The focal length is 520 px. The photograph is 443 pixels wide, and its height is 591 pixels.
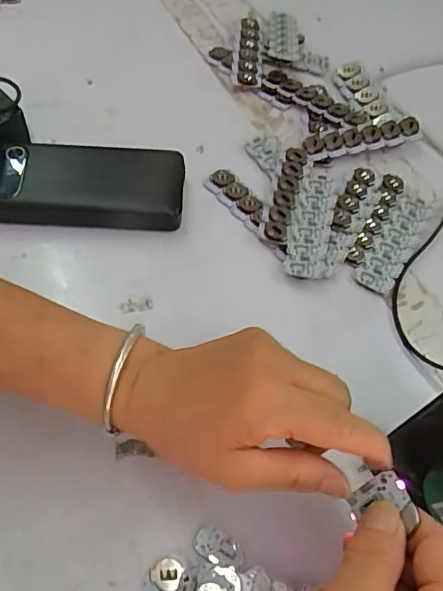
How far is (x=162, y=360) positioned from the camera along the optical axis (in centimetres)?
27.3

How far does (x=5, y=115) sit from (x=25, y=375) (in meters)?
0.263

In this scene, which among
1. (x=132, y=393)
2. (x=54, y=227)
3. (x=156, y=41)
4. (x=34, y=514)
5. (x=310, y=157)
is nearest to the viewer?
(x=132, y=393)

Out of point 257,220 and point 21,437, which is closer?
point 21,437

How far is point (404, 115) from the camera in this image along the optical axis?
0.508 meters

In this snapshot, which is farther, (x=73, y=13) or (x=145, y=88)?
(x=73, y=13)

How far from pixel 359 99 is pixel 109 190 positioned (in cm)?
27.2

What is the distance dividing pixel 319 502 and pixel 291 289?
16.0 cm

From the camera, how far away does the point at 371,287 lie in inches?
16.46

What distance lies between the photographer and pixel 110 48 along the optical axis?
1.786 feet

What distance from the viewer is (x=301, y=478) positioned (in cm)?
24.6

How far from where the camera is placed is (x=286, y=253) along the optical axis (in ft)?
1.379

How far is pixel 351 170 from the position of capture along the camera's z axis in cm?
47.9

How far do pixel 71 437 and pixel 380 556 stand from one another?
0.200m

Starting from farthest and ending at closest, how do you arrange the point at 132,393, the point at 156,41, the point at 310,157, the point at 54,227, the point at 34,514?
the point at 156,41 → the point at 310,157 → the point at 54,227 → the point at 34,514 → the point at 132,393

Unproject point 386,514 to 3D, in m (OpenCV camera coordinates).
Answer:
(0.073, 0.099, 0.236)

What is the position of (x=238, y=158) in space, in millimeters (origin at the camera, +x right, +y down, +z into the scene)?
(14, -124, 482)

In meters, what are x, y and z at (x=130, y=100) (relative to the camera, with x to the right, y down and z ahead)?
(-0.089, -0.188, 0.507)

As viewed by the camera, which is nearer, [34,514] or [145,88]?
[34,514]

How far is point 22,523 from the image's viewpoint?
0.301m

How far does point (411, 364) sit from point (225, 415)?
0.204 meters

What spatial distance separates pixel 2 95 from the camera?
1.452 feet

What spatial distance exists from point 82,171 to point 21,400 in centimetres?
19.4
